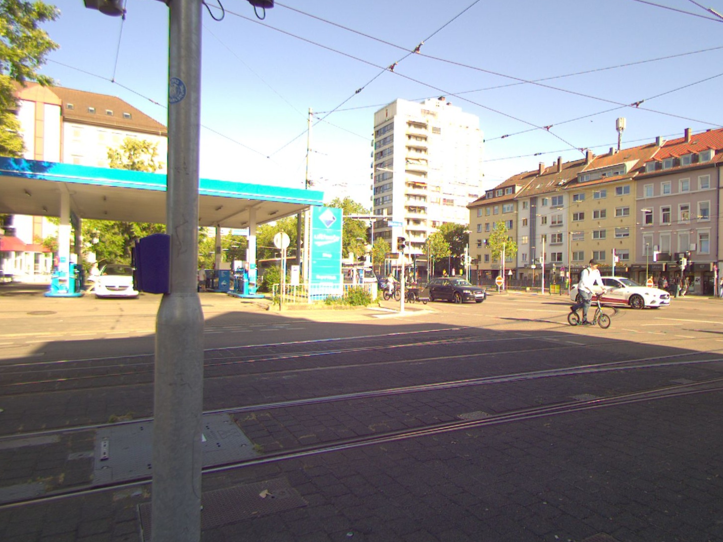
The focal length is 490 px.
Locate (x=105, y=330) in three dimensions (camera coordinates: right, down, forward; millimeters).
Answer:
(-6217, 1390, 12324)

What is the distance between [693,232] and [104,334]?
2458 inches

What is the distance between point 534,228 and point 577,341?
233ft

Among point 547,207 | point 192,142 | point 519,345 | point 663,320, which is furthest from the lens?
point 547,207

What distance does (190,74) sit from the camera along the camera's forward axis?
1.77m

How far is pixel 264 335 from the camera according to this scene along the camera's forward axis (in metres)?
10.3

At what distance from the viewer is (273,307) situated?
58.0 ft

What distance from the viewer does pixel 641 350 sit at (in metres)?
8.57

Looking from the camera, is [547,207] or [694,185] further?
[547,207]

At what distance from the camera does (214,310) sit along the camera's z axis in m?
16.5

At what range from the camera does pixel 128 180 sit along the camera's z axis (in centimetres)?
2059

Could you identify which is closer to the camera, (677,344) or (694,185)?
(677,344)

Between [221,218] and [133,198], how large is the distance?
8.96 metres

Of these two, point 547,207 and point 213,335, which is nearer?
point 213,335

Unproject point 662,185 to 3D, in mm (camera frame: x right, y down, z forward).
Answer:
(37416, -10142, 58219)

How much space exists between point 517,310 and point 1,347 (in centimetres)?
1534

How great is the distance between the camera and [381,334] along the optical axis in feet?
34.6

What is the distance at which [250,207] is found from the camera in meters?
25.9

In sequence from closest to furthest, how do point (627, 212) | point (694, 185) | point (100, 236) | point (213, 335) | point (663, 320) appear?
point (213, 335) < point (663, 320) < point (100, 236) < point (694, 185) < point (627, 212)

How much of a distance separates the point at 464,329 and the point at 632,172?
200ft

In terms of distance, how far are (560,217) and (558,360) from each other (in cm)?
7014

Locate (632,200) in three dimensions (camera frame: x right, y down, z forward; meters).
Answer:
(35.31, -8.79, 61.45)

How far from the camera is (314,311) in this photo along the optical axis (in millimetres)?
17125
